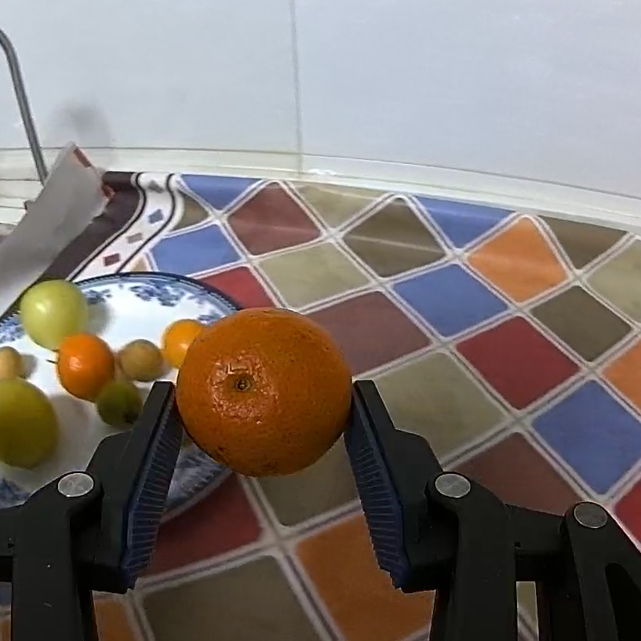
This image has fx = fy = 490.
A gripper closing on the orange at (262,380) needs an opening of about 0.040 m.
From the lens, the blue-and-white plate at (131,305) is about 0.355 m away.
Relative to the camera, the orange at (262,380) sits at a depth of 0.104 m.
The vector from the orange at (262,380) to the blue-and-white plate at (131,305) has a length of 0.270 m.
